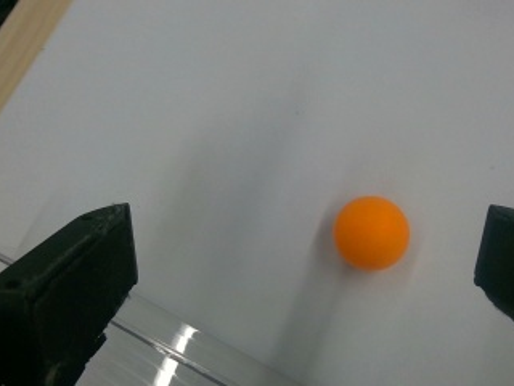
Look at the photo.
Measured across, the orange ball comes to 3.8 centimetres.
